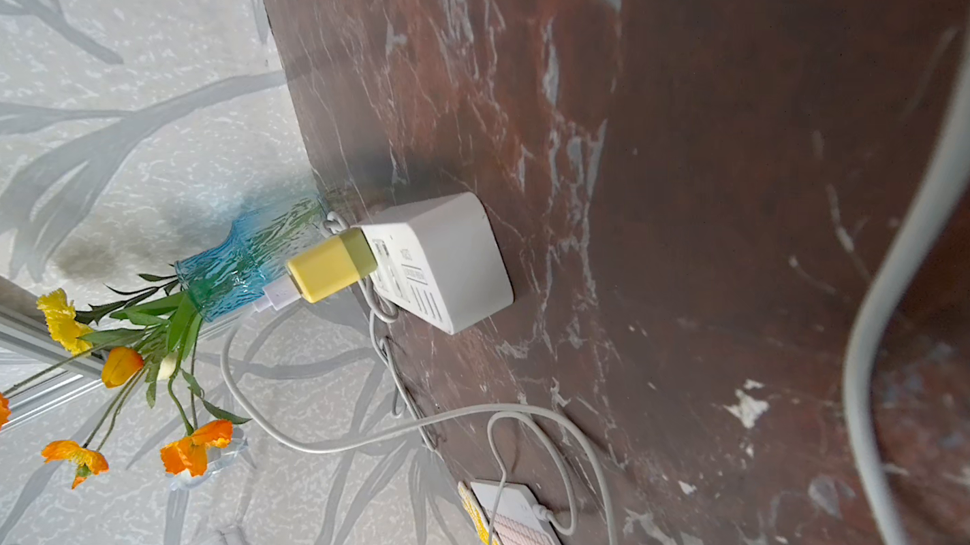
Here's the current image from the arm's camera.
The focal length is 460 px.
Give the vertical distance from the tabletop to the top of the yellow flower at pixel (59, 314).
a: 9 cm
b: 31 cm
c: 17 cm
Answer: b: 31 cm
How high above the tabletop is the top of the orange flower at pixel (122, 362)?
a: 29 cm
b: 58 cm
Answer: a: 29 cm
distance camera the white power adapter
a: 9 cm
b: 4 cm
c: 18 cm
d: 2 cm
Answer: c: 18 cm
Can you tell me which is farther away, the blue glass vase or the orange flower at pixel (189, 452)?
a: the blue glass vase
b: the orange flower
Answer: a: the blue glass vase
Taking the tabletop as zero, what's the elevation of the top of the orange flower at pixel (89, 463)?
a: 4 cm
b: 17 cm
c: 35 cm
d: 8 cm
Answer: c: 35 cm
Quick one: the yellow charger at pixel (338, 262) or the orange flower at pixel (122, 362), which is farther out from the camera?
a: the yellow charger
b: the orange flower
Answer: b: the orange flower
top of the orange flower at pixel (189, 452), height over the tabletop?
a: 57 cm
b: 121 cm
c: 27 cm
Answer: c: 27 cm
